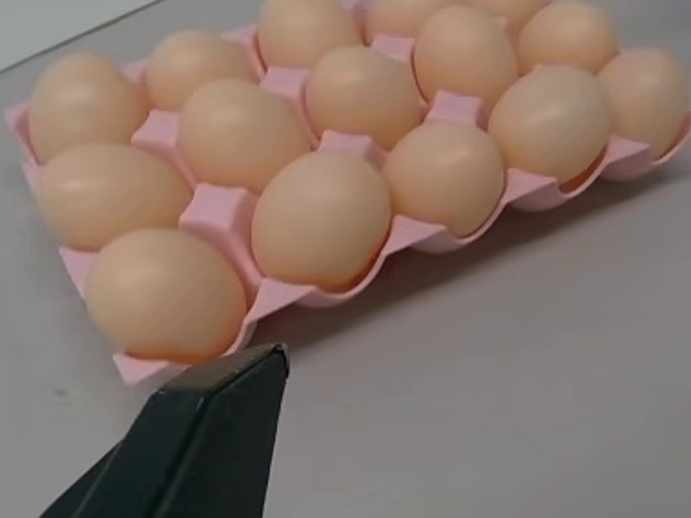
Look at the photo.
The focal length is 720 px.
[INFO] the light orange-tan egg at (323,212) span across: 4 centimeters
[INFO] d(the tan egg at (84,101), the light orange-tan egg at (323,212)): 10 centimeters
